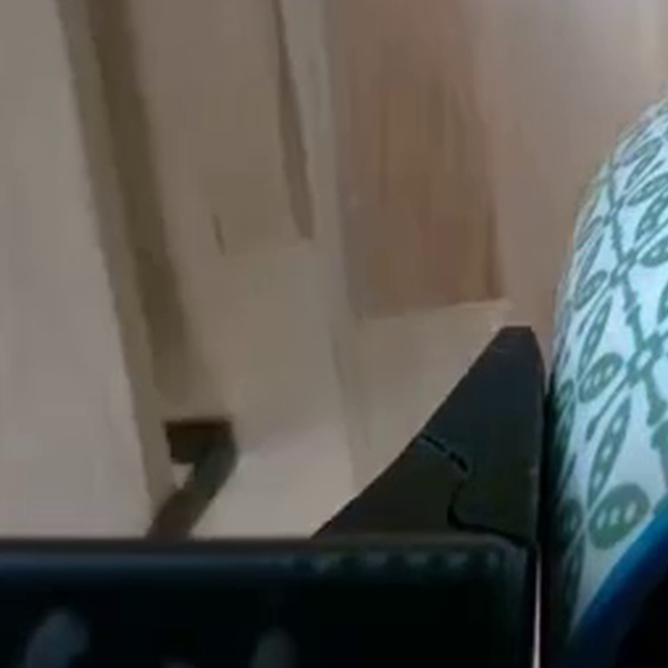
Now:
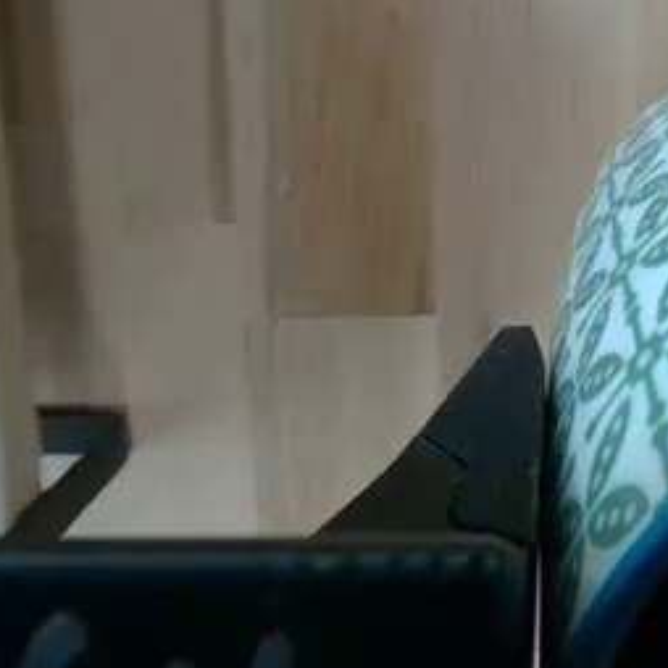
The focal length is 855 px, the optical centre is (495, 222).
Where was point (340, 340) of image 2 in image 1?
[420, 334]
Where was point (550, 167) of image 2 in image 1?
[594, 155]
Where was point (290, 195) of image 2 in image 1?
[362, 207]
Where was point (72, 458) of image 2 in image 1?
[190, 466]
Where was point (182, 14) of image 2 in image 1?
[251, 55]
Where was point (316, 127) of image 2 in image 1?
[380, 143]
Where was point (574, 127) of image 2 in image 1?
[612, 118]
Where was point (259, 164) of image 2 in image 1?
[331, 182]
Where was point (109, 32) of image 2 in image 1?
[186, 79]
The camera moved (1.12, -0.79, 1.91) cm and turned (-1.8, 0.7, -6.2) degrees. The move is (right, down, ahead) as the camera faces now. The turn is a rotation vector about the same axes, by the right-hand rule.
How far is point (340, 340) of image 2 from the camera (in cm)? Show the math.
Same point in image 1: (420, 334)
Lens distortion: small
Corrected for the turn = (420, 334) rotated by (1.8, -0.7, 6.2) degrees = (400, 298)
Disparity in x = 400 - 340 = 60 px
Pixels from centre = 400 - 495 = -95 px
Depth = (focal length * move right - pixels from centre * move ahead) / disparity = (855 * 1.12 - (-95) * 1.91) / 60 = (957.6 - (-181.45)) / 60 = 1139.05 / 60 = 19.0 cm
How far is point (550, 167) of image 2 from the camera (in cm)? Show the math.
Same point in image 1: (594, 155)
Lens distortion: small
Corrected for the turn = (594, 155) rotated by (1.8, -0.7, 6.2) degrees = (592, 139)
Disparity in x = 592 - 550 = 42 px
Pixels from centre = 592 - 495 = 97 px
Depth = (focal length * move right - pixels from centre * move ahead) / disparity = (855 * 1.12 - 97 * 1.91) / 42 = (957.6 - 185.27) / 42 = 772.33 / 42 = 18.4 cm
